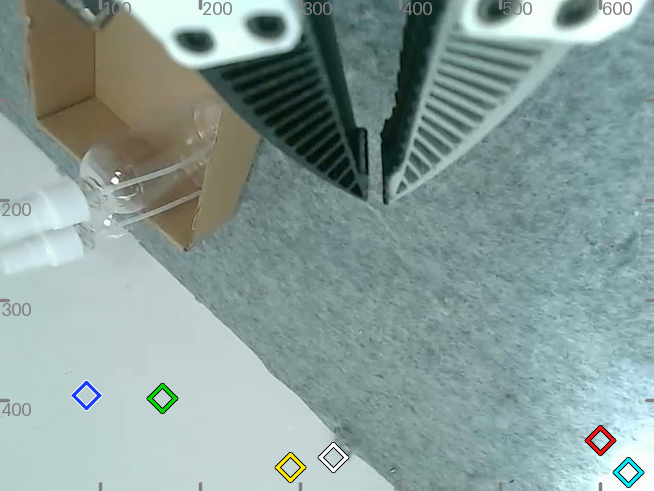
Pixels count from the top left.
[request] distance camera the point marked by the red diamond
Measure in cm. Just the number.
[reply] 25.8
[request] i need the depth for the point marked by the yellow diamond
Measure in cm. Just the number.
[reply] 45.6
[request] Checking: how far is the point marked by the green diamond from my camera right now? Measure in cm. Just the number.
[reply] 43.2
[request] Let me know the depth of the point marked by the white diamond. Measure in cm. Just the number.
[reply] 41.8
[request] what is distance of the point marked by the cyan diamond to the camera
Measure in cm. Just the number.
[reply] 26.0
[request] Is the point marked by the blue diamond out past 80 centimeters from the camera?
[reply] No
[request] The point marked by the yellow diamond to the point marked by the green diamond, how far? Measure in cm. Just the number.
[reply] 14.2
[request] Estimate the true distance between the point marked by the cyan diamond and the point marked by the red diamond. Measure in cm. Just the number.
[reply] 2.7
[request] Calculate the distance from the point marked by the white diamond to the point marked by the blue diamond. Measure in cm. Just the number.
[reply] 22.3
